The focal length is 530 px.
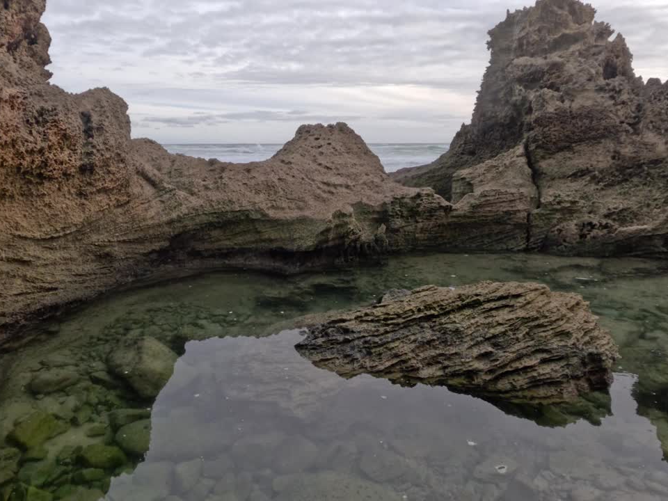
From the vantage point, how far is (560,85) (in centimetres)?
917

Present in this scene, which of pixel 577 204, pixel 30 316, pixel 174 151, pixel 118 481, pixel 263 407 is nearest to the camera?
pixel 118 481

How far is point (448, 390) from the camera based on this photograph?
14.9 feet

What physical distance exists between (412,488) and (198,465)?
1425mm

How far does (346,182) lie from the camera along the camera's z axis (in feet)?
28.2

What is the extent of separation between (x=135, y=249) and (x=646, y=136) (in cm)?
796

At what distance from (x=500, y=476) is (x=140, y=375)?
9.63 feet

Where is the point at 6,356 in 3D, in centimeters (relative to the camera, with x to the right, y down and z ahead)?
(-302, 98, 473)

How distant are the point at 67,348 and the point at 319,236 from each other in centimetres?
358

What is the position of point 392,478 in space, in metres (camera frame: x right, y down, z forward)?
(0.37, 1.48, 3.48)

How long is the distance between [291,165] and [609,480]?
19.5ft

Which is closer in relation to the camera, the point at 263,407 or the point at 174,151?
the point at 263,407

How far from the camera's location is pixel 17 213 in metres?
5.01

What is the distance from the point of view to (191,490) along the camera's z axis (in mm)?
3321

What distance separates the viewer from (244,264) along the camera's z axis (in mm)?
7444

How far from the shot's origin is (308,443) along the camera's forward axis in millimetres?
3802

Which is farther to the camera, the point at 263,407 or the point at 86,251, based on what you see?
the point at 86,251

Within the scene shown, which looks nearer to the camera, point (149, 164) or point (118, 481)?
point (118, 481)

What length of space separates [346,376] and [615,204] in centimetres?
611

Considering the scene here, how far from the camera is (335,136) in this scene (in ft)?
31.3

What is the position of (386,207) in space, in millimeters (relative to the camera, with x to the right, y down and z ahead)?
(815, -684, 8387)

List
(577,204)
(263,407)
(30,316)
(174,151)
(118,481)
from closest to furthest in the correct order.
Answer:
(118,481), (263,407), (30,316), (577,204), (174,151)

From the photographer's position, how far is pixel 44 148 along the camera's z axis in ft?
16.6
